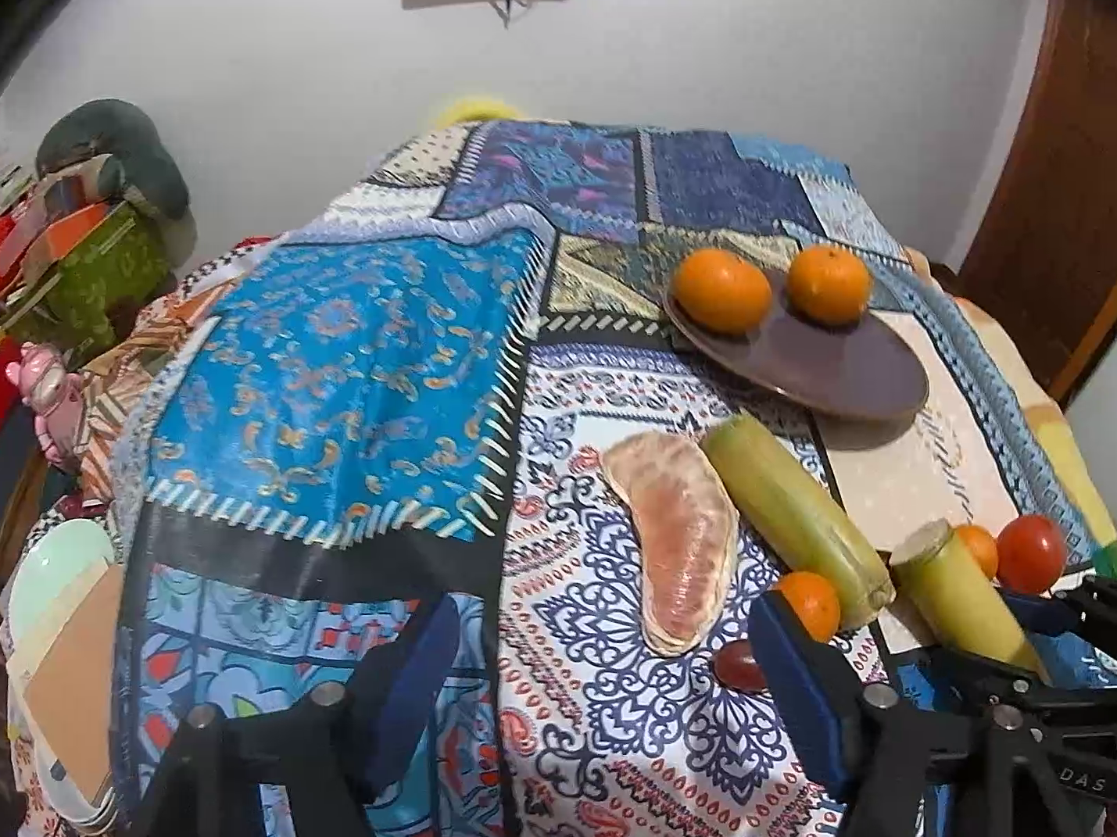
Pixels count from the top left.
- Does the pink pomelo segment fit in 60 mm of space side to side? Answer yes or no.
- Yes.
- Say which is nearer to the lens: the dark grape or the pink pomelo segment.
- The dark grape.
